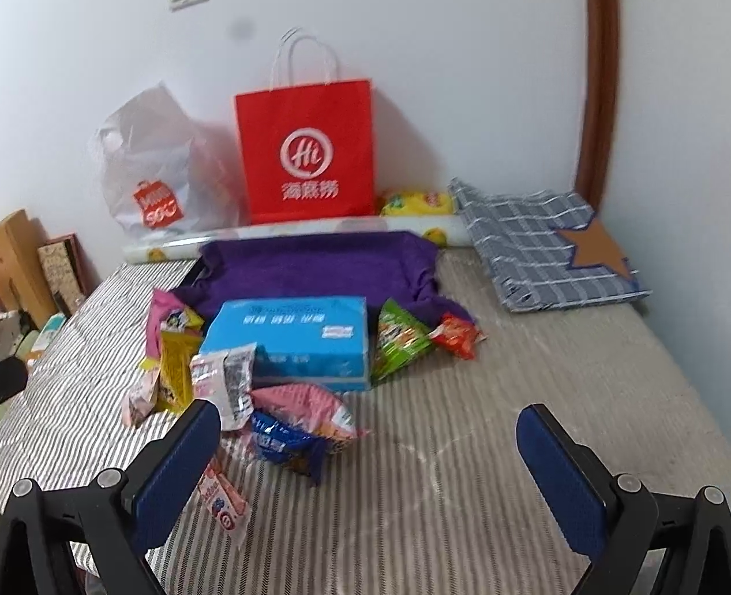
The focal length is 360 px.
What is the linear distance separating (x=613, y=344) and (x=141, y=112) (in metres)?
0.76

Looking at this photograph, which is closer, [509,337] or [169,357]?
[169,357]

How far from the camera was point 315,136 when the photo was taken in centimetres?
52.9

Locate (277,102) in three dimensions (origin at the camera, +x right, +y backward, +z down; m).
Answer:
(-0.141, -0.497, -0.312)

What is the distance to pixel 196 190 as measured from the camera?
0.54 m

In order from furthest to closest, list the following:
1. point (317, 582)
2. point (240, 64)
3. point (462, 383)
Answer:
point (240, 64) → point (462, 383) → point (317, 582)

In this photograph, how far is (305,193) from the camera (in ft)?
1.92

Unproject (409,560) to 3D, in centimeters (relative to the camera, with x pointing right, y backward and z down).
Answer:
(2.9, -19.3, 17.9)

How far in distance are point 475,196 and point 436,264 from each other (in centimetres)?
14.4

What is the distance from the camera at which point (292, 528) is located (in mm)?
214

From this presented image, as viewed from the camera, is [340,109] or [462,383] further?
[340,109]

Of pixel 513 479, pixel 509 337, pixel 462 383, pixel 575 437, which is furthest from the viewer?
pixel 509 337

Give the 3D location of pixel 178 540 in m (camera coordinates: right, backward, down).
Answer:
(-0.142, -0.195, 0.183)

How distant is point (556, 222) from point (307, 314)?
18.76 inches

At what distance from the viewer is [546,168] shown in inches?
25.69

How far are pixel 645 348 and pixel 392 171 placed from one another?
0.54 metres

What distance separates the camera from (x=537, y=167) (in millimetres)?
654

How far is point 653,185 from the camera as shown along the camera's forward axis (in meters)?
0.45

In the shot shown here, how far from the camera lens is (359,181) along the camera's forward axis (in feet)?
1.86

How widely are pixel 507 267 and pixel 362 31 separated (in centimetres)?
48.0

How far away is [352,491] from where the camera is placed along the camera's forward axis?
240 millimetres

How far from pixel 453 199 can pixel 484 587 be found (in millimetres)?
621

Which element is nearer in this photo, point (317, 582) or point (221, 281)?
point (317, 582)
